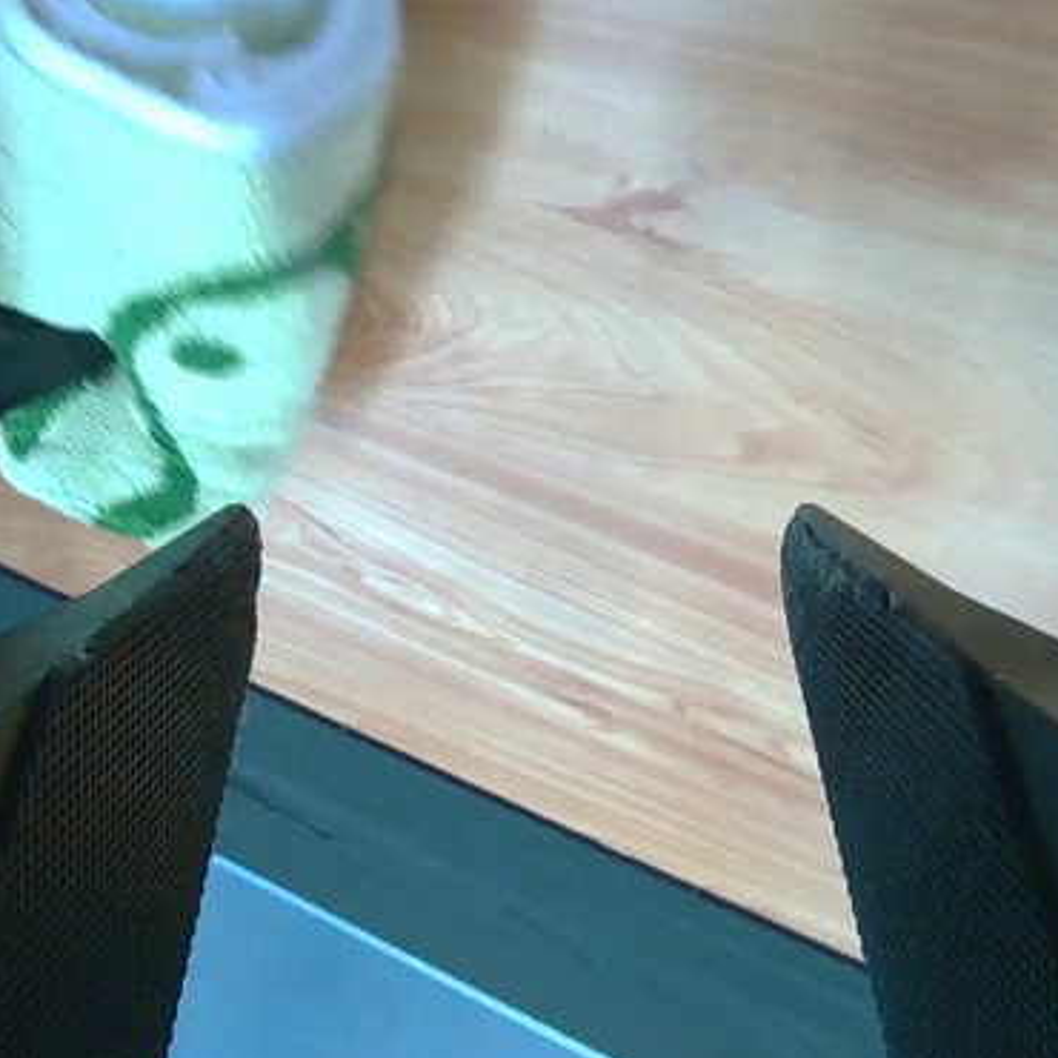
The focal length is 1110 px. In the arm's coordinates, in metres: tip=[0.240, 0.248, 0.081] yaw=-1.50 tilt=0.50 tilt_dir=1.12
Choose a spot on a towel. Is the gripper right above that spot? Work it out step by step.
Towel: at (184, 115)
Where the gripper would land: (693, 289)
Offset right in the image ≈ -0.056 m
Offset up in the image ≈ 0.045 m
Image right, in the arm's axes = (cos(yaw), sin(yaw)) = (cos(-1.50), sin(-1.50)) = (0.071, -0.997)
Image up, in the arm's axes = (-sin(yaw), cos(yaw)) = (0.997, 0.071)
Move = offset right * image right + offset up * image up = -0.056 * (0.071, -0.997) + 0.045 * (0.997, 0.071) = (0.041, 0.059) m
New position = tip + move = (0.240, 0.248) + (0.041, 0.059) = (0.281, 0.307) m
Distance to move = sqrt(0.041^2 + 0.059^2) = 0.072 m
Lined up (within 0.02 m)? 0.072 >= 0.02, so no
